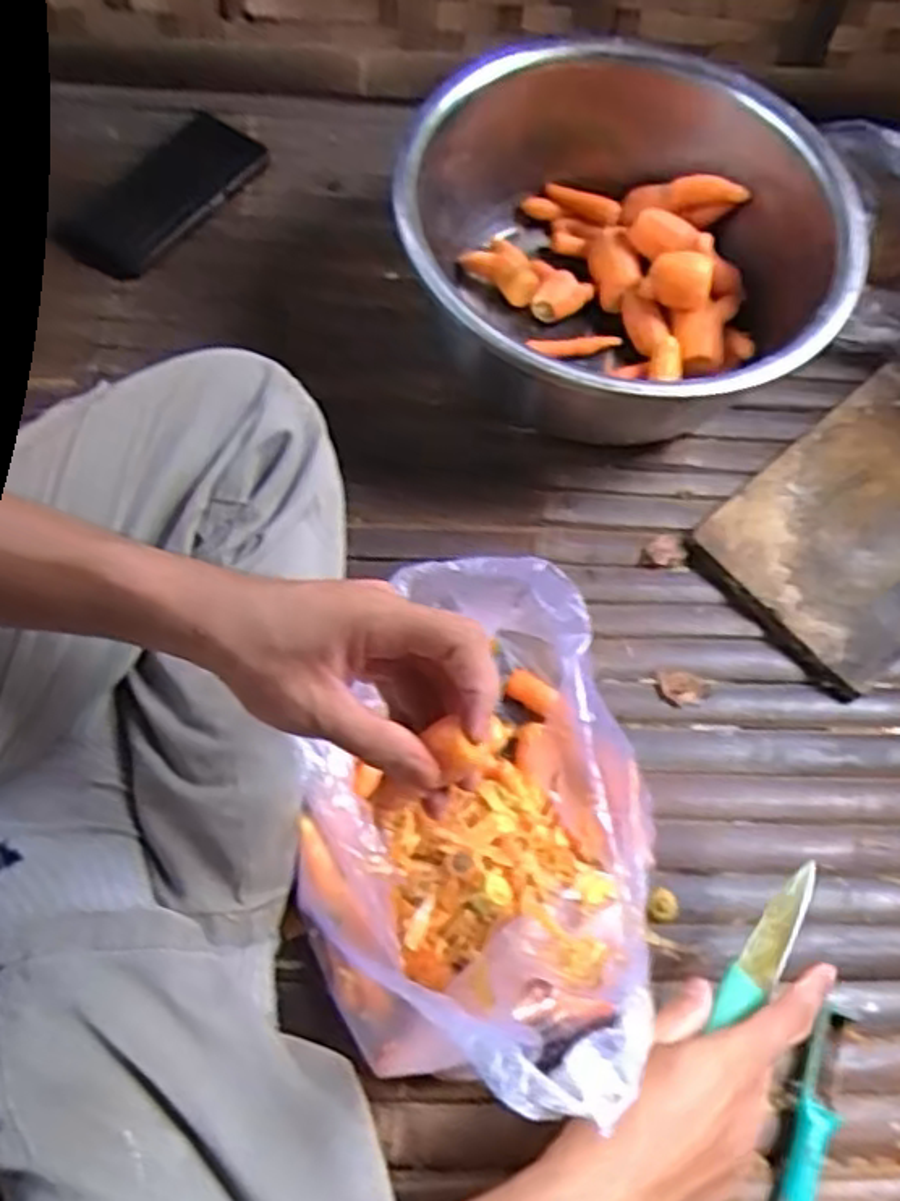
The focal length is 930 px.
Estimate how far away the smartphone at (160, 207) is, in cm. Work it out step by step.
Edge pixels: (83, 264), (246, 134)
Real size across the line of sight: about 17.1 cm
Apparent size = sqrt((246 - 83)^2 + (264 - 134)^2) = 208 px
Depth = focal length * real size / apparent size = 930 * 17.1 / 208 = 76.5 cm
